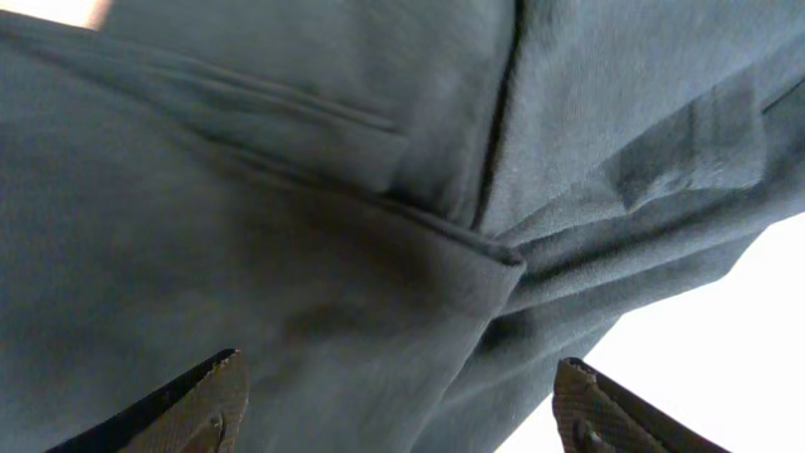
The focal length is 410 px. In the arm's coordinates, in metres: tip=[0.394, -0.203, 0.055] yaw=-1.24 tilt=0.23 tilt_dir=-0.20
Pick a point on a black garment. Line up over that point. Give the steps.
Black garment: pixel (375, 190)
Going straight down, the gripper lands at: (386, 295)
Offset right in the picture ≈ -0.003 m
Offset up in the picture ≈ 0.035 m
Picture right, in the arm's axes = (cos(yaw), sin(yaw)) = (cos(-1.24), sin(-1.24)) = (0.325, -0.946)
Picture up, in the arm's axes = (-sin(yaw), cos(yaw)) = (0.946, 0.325)
Move = offset right · picture right + offset up · picture up = -0.003 · (0.325, -0.946) + 0.035 · (0.946, 0.325) = (0.032, 0.014) m
New position = tip + move = (0.394, -0.203) + (0.032, 0.014) = (0.426, -0.189) m
Distance to move = √(0.032² + 0.014²) = 0.035 m
Lined up already (within 0.02 m)? 0.035 ≥ 0.02, so no
